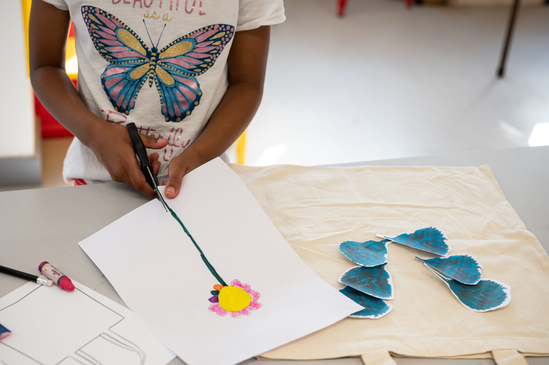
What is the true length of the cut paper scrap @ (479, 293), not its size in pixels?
10.5 cm
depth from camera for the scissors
82.2 cm
